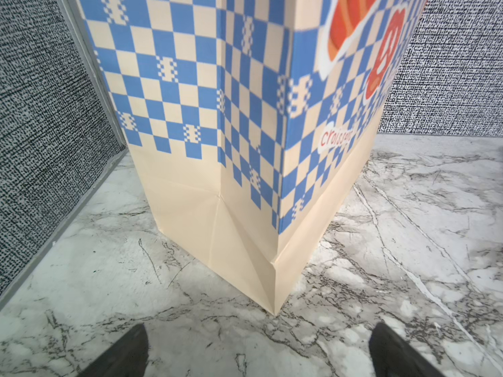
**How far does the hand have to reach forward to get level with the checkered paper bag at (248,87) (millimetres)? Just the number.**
49

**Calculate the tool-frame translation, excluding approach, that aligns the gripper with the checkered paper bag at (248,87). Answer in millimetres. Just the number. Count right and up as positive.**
-1, 87

